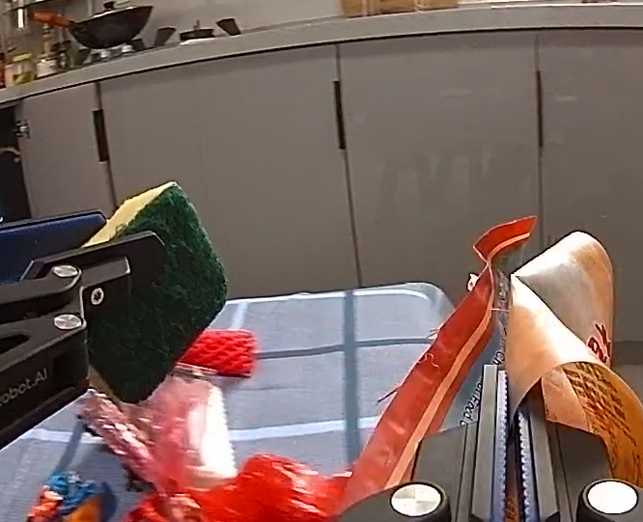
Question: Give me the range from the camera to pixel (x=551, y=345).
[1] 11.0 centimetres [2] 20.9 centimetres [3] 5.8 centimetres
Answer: 1

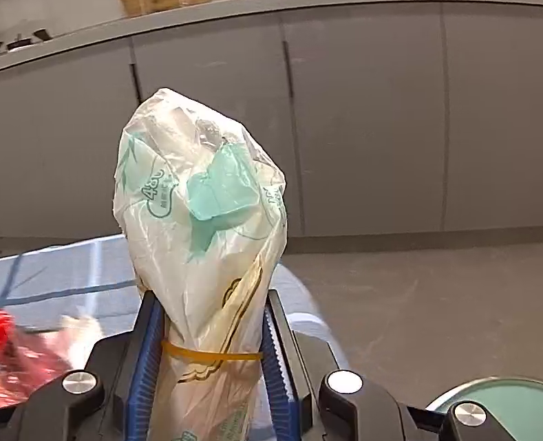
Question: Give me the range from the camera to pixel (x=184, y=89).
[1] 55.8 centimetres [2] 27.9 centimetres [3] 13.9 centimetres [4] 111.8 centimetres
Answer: 4

